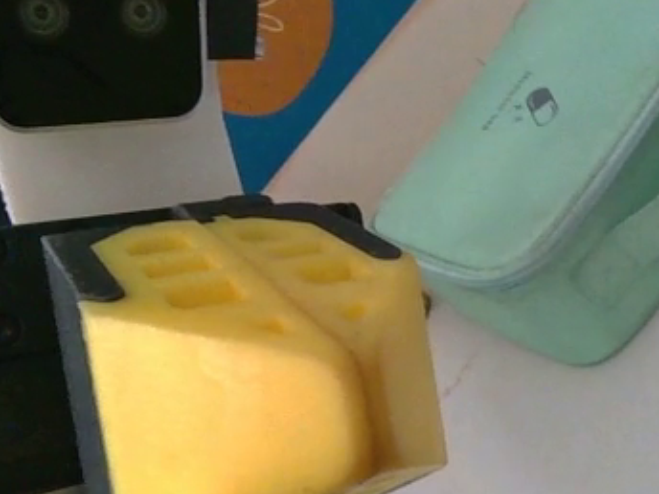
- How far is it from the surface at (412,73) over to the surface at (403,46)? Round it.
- 3 cm.
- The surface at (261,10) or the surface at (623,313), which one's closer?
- The surface at (623,313).
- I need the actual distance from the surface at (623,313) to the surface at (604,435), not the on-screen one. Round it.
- 7 cm.
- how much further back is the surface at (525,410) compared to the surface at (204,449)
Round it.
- 37 cm.
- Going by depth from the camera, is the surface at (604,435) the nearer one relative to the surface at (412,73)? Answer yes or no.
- Yes.
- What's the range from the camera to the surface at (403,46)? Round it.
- 71 cm.
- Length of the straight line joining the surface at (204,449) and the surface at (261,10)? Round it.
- 64 cm.
